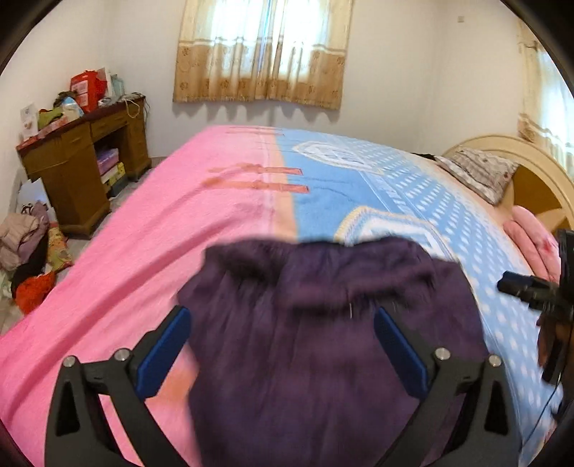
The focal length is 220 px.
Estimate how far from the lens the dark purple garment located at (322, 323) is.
9.8 inches
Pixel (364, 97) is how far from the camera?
63.1 inches
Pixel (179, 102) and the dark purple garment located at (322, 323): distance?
83.2 inches
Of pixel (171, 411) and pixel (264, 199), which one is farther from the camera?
pixel (264, 199)
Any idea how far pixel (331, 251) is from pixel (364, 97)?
79.2 inches
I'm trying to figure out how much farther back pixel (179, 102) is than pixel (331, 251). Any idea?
47.5 inches
